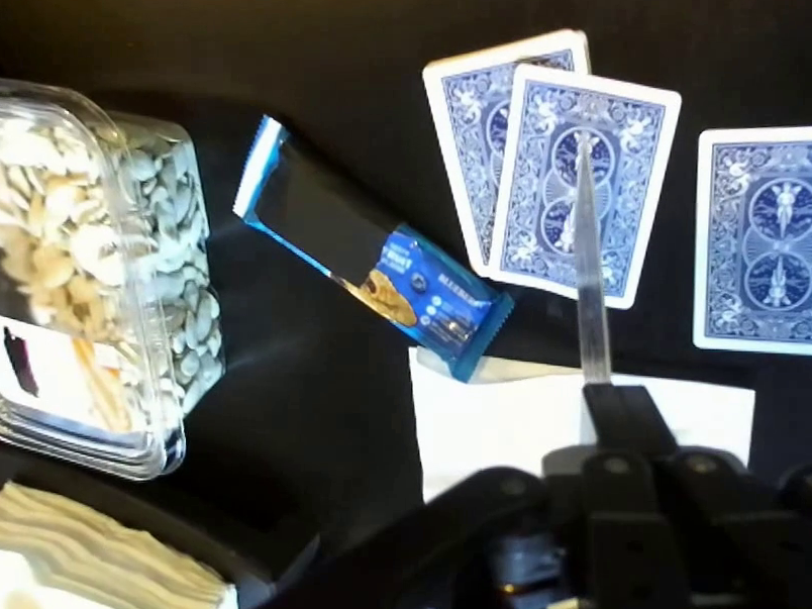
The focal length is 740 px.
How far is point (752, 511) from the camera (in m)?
0.106
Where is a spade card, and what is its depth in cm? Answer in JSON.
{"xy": [574, 109], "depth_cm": 29.0}
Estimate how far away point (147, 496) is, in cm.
42.7
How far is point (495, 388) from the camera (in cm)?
36.0
